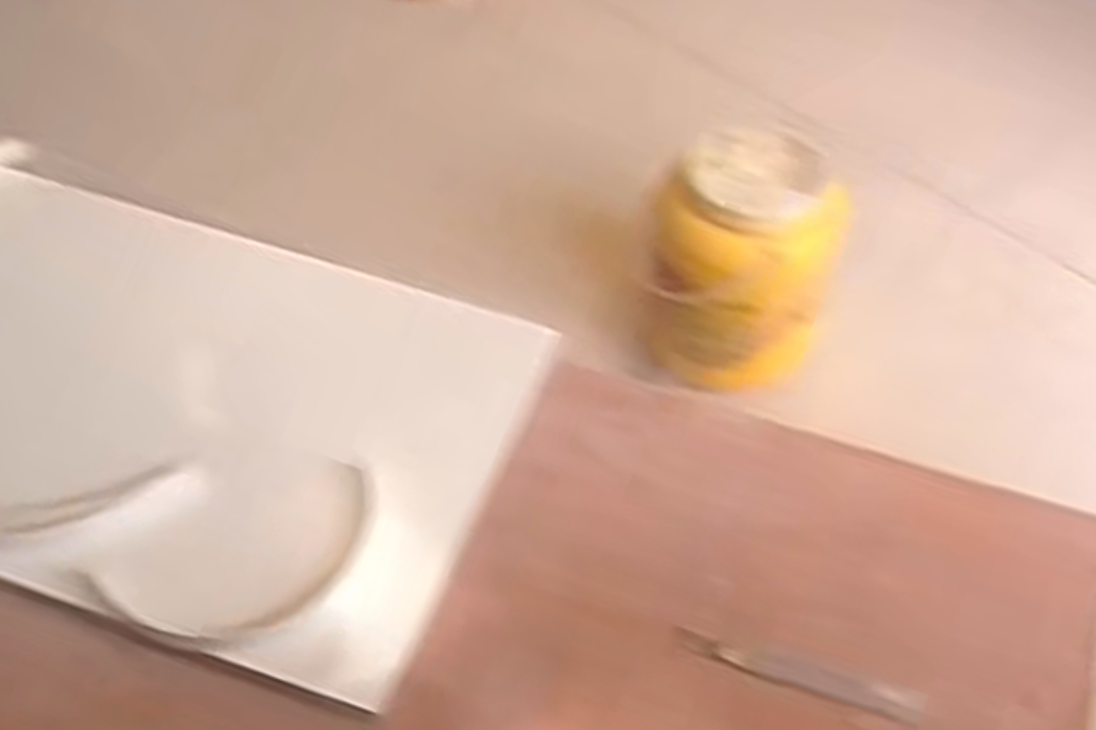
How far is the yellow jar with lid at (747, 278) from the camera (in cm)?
114.8
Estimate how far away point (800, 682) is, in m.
0.931
